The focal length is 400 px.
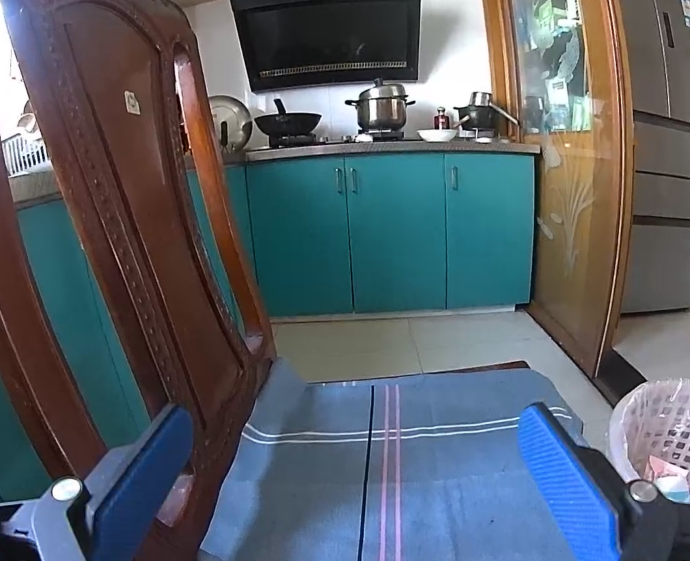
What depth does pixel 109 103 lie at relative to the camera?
0.273m

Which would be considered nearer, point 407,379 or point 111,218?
point 111,218

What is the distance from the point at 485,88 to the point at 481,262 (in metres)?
1.034

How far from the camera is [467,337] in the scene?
1.631 metres

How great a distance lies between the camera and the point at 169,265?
1.143ft

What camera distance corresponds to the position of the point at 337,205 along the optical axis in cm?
168.1

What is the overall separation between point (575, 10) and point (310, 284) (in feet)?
5.293

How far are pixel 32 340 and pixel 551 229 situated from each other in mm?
1756

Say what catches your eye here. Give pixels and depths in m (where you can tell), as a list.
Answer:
- glass sliding door [565,169]
- grey fridge [669,150]: 1.347 m
- white lattice waste basket [689,442]

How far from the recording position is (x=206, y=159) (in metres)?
0.479

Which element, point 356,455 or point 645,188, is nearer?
point 356,455

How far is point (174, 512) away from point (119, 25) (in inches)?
17.50

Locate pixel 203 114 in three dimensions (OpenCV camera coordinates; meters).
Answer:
(-0.186, -0.219, 0.471)

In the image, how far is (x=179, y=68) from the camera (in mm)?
450

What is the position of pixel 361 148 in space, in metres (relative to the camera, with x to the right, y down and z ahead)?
(0.067, -0.550, 1.599)

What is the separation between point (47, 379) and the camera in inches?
6.69

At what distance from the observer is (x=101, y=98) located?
0.856 ft

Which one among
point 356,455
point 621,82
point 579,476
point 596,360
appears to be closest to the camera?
point 579,476
